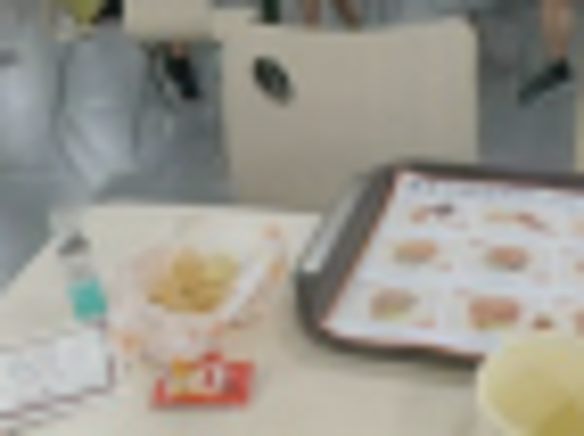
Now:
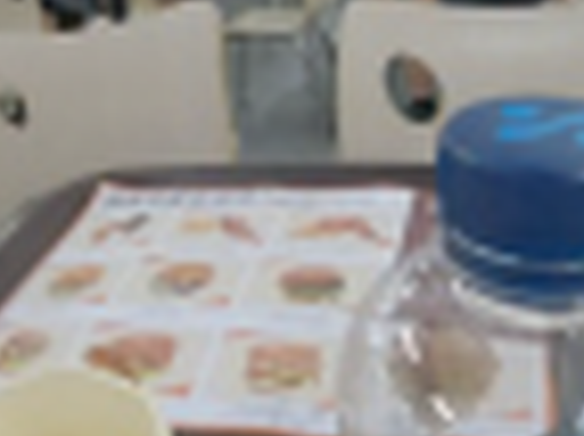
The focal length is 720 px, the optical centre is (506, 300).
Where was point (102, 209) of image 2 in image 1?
[408, 193]
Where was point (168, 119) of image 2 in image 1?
[426, 113]
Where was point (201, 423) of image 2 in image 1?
hidden
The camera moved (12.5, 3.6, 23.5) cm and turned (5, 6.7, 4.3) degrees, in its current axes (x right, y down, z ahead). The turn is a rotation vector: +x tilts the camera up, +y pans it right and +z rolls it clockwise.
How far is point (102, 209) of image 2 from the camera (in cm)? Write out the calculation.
In image 1: (408, 193)
Lens distortion: too large to triangulate
Depth: about 50.4 cm
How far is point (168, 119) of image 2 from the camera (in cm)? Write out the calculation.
In image 1: (426, 113)
Lens distortion: too large to triangulate
Depth: about 66.9 cm
